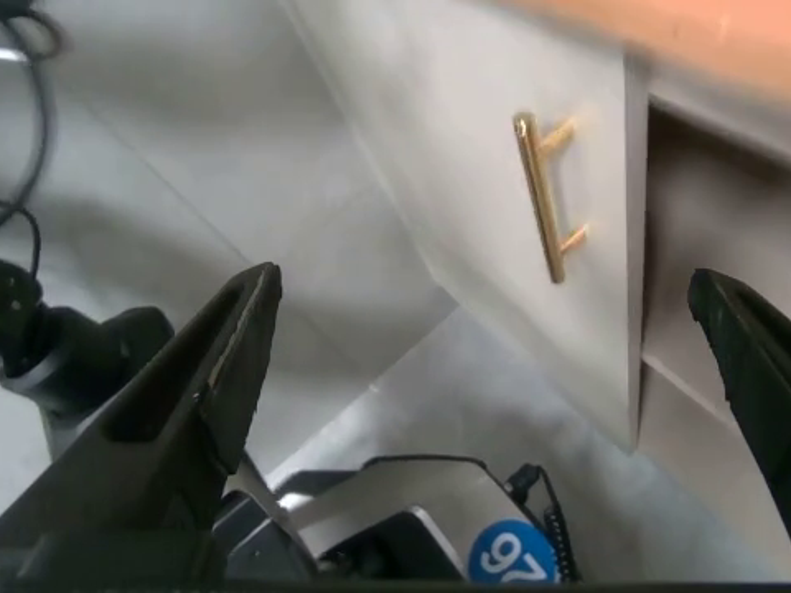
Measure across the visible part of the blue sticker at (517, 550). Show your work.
Physical size ≈ 9.4 cm
Endpoints: (469, 552), (552, 550)
Apparent size = √((552 − 469)² + (552 − 550)²) = 83 px
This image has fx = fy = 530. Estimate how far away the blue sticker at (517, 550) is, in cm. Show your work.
Distance = focal length × physical size / apparent size = 530 × 9.4 / 83 = 60.0 cm
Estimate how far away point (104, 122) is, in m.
0.58
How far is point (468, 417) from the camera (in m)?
0.96
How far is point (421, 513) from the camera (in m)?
0.65
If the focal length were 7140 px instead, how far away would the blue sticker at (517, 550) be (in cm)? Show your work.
Distance = focal length × physical size / apparent size = 7140 × 9.4 / 83 = 808.6 cm
